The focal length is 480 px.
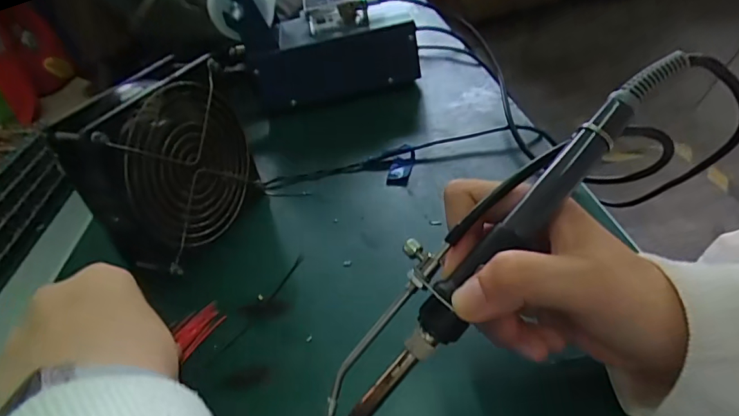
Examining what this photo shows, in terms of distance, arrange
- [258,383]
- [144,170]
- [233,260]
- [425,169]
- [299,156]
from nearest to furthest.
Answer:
[258,383] < [144,170] < [233,260] < [425,169] < [299,156]

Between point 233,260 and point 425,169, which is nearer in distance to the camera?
point 233,260

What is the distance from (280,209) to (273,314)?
0.373ft

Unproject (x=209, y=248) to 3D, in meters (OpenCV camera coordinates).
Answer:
(-0.119, 0.030, 0.359)

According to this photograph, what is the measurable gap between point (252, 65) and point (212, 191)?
0.671ft

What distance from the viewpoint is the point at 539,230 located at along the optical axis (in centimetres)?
19.2

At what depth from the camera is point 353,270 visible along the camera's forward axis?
0.32 metres

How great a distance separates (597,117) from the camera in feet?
0.62

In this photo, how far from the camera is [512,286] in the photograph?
0.558ft

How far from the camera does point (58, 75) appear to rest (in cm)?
80.5

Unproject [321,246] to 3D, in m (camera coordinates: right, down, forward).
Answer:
(-0.034, 0.027, 0.339)

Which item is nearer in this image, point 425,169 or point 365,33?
point 425,169

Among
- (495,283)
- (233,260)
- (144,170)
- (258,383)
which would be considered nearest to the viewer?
(495,283)

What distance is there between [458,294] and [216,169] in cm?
23.8

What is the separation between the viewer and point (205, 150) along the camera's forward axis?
13.75 inches

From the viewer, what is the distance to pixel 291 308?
297mm

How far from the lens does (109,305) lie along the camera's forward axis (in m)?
0.20

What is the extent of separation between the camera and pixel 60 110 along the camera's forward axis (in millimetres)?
740

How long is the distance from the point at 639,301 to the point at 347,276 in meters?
0.18

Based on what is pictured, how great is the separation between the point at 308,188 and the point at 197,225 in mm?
98

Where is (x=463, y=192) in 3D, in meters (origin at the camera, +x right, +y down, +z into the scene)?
(0.040, -0.007, 0.208)

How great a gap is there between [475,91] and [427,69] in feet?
0.37

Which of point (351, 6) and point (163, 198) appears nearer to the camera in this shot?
point (163, 198)
